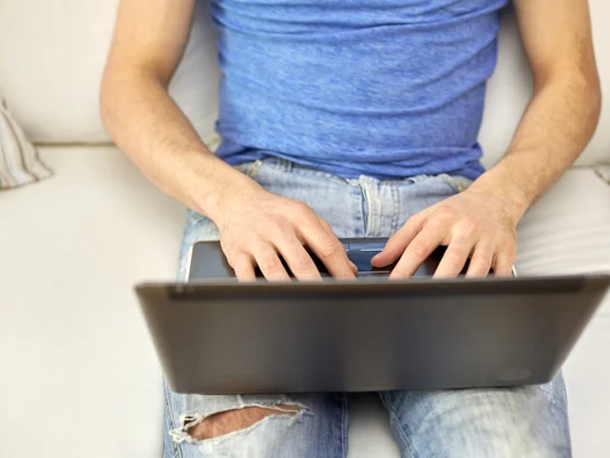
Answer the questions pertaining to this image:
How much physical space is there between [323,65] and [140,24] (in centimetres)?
28

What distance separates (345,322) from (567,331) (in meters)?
0.20

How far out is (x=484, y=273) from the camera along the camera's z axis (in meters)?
0.75

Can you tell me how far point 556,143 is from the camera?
3.30ft

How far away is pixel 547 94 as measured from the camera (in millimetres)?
1058

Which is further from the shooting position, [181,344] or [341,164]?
[341,164]

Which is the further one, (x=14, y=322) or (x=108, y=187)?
(x=108, y=187)

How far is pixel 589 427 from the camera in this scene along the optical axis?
2.79 feet

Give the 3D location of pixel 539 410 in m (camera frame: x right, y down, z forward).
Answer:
(0.25, 0.19, 0.75)

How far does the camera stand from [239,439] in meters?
0.72

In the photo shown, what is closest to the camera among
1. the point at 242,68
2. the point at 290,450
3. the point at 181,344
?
the point at 181,344

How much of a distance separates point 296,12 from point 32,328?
1.83ft

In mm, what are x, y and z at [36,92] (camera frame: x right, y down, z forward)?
(-457, -232, 1198)

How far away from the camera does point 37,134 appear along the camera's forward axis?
1.25 metres

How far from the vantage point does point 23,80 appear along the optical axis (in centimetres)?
119

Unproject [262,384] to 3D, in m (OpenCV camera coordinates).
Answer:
(-0.04, 0.15, 0.69)

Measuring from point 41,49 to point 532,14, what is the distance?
80 cm

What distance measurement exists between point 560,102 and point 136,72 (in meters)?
0.63

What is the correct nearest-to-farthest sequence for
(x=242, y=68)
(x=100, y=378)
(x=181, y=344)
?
(x=181, y=344) → (x=100, y=378) → (x=242, y=68)

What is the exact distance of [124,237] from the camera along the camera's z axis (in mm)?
1090

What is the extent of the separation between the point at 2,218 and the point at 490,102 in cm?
82

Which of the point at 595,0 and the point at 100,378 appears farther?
the point at 595,0

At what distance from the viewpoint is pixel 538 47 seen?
110 centimetres
